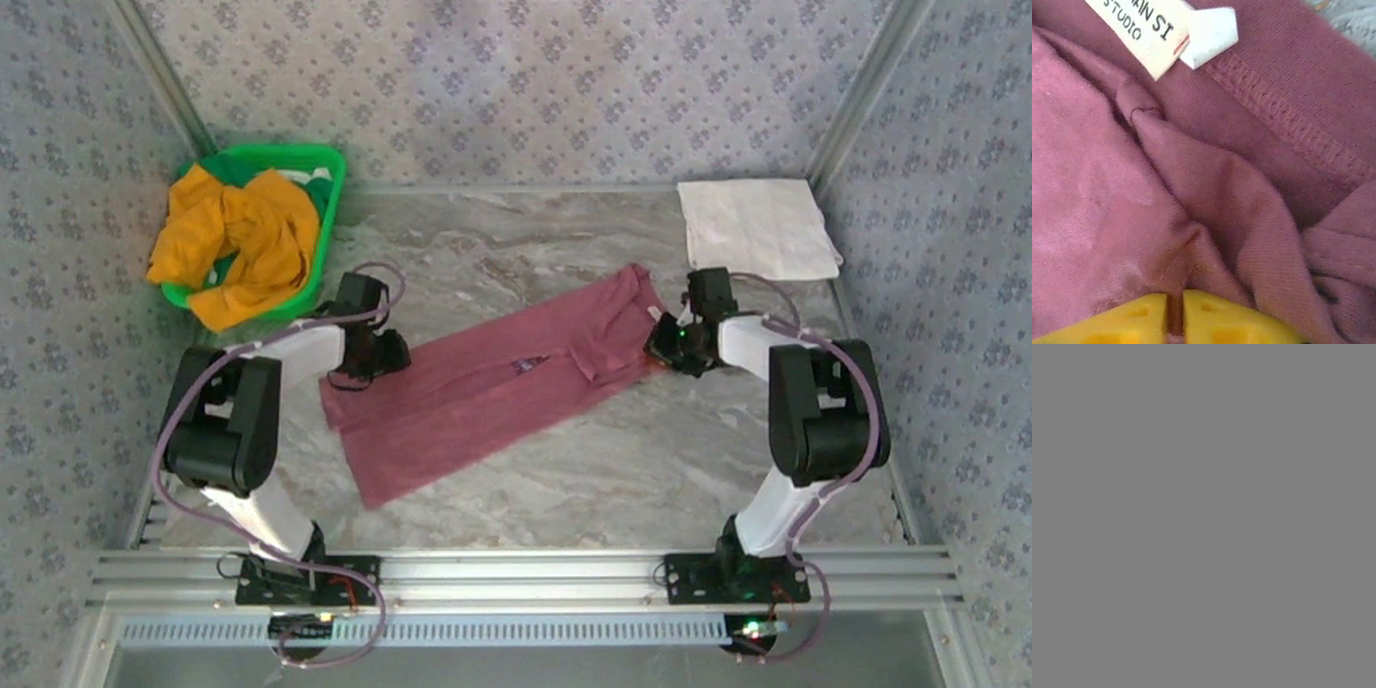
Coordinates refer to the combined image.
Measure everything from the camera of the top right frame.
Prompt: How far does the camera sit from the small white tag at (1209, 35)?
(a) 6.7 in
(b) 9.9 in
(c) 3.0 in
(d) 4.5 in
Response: c

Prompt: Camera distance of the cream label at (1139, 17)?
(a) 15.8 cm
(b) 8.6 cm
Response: b

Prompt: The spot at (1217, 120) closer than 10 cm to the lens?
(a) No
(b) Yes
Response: b

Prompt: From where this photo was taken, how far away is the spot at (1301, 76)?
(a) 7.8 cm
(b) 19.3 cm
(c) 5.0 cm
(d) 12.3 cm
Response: a

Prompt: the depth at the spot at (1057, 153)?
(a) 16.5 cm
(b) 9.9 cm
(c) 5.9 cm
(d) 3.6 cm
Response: b

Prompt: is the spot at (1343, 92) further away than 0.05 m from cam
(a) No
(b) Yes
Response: b

